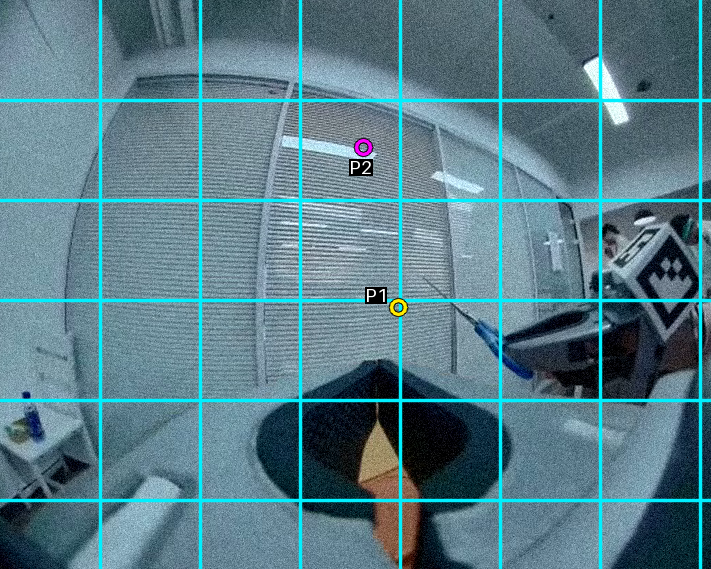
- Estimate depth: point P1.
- 1150 millimetres
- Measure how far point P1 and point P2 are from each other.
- 1003 millimetres
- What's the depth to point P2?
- 1129 millimetres
